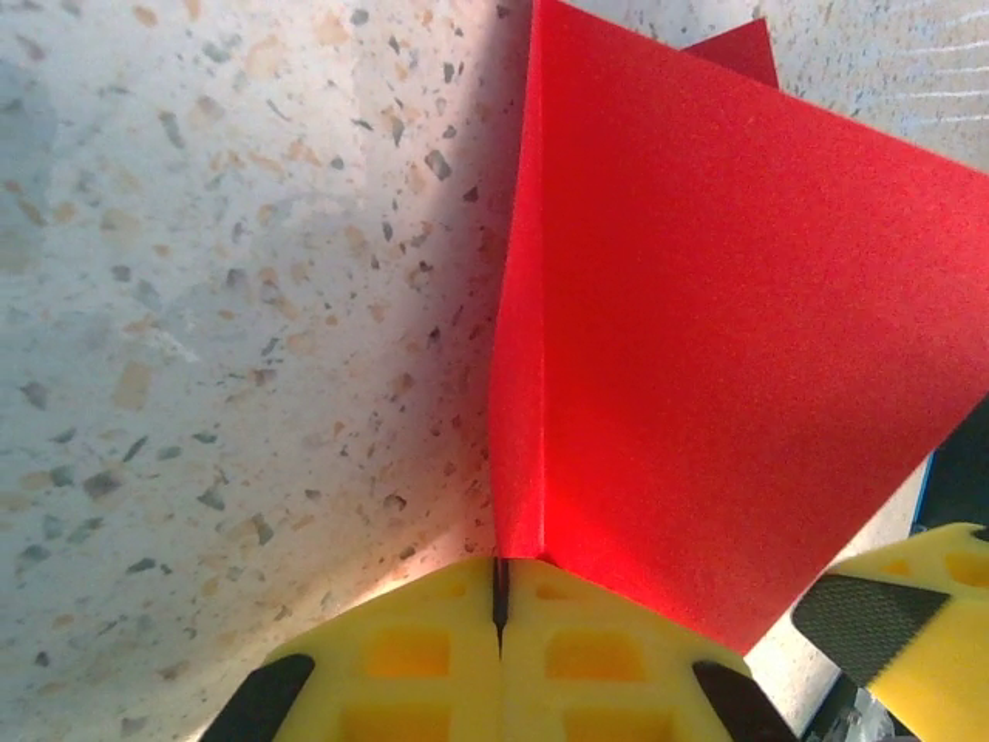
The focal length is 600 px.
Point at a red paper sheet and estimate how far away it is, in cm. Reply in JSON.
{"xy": [739, 340], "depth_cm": 9.7}
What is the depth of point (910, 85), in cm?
23.1
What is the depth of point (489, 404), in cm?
10.6
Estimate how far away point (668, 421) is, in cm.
10.6
